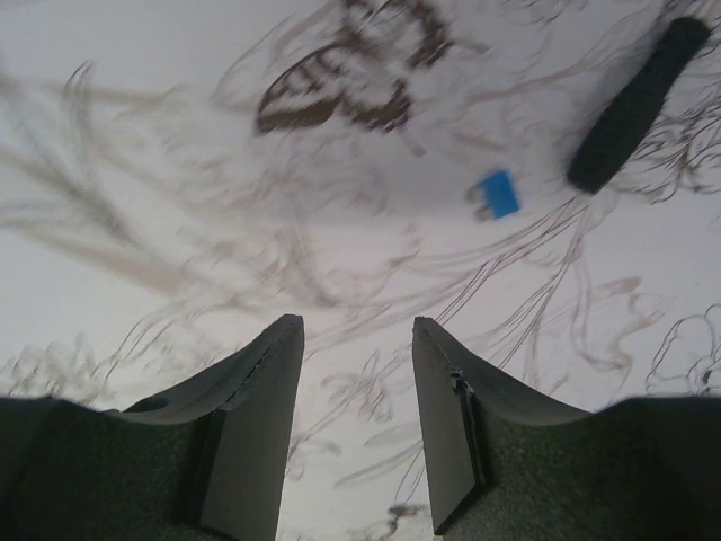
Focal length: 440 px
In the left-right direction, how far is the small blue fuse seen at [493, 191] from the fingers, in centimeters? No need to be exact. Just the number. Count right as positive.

+6

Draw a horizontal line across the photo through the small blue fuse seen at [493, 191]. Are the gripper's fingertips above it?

no

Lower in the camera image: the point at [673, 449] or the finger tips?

the point at [673, 449]

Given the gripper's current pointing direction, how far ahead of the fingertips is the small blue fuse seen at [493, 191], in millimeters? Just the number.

66

